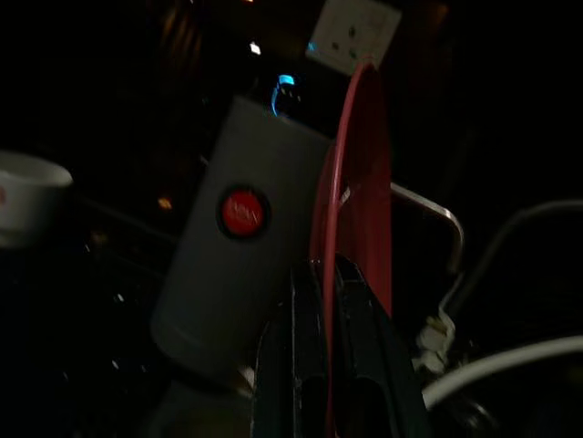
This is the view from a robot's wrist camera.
The distance between the lens and the spot at x=359, y=242 is 24 centimeters.
Measured in 3D, the distance from the spot at x=212, y=223 to the red plate @ x=360, y=192 is 13 centimeters.
Between the red plate @ x=360, y=192 and the spot at x=35, y=200, the one lying at greater depth is the spot at x=35, y=200.
The distance from the camera to the spot at x=209, y=189 comes out to 30 centimeters.
The camera sees the spot at x=195, y=288 at a depth of 30 centimeters.
Weighing the spot at x=212, y=223 against the spot at x=368, y=372 for camera distance, the nearer is the spot at x=368, y=372.
The distance from the spot at x=359, y=242 to the spot at x=368, y=372 is 17 centimeters.
